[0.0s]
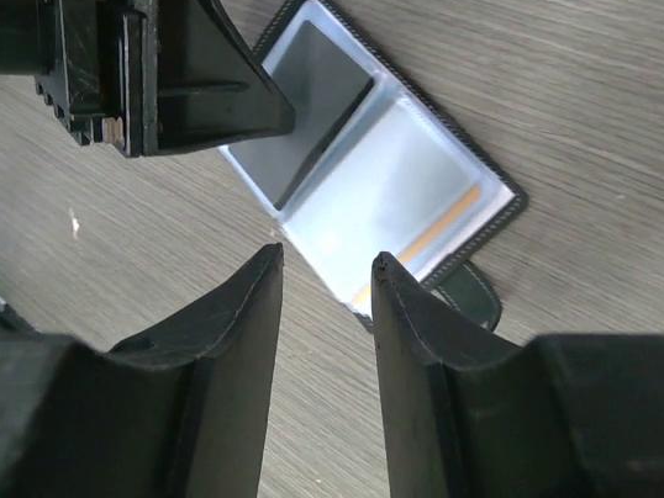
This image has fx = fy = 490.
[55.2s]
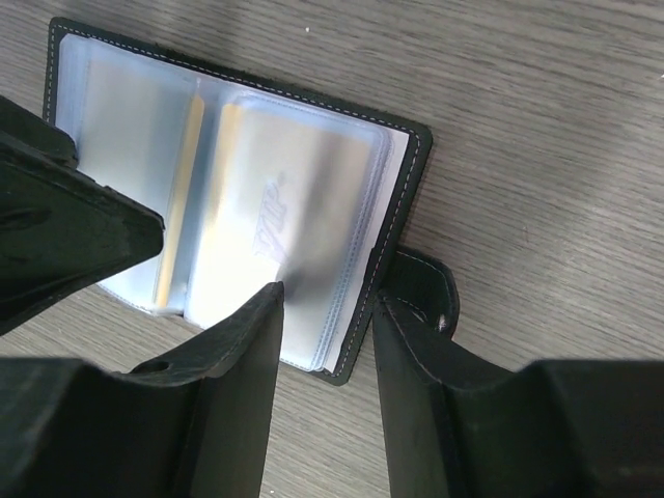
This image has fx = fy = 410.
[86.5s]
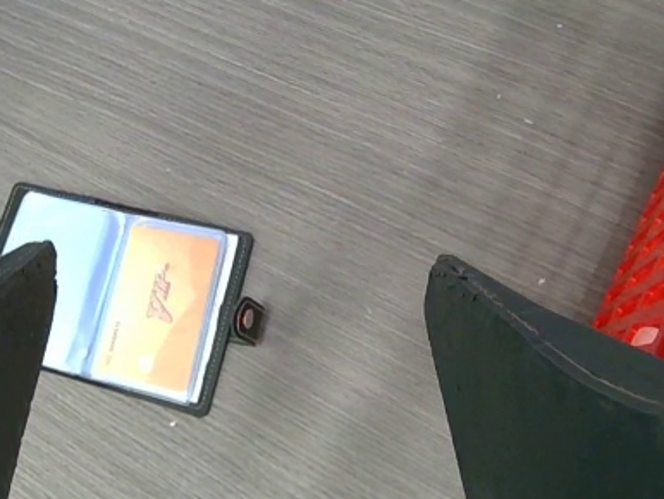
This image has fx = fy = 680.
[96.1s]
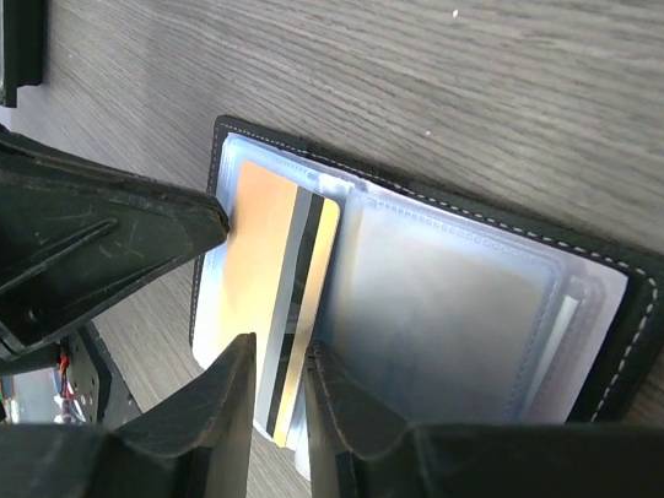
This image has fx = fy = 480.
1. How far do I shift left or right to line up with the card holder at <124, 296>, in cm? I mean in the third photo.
6.8 centimetres left
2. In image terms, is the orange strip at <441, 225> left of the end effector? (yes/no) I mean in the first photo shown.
no
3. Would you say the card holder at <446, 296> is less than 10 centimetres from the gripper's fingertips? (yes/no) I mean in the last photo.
yes
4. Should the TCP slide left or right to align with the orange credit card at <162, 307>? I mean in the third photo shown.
left
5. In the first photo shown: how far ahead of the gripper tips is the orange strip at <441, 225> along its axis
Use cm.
5.1 centimetres
